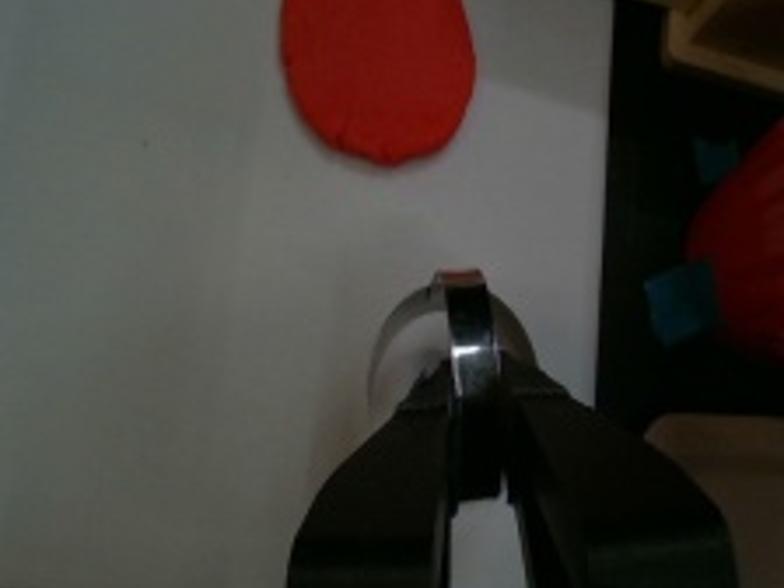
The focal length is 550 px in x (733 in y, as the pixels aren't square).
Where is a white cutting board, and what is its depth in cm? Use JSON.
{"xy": [211, 330], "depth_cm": 20.8}
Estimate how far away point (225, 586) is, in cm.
19.9
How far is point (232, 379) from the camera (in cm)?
20.7
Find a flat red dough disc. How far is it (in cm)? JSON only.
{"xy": [379, 43], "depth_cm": 22.0}
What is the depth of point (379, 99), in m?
0.217
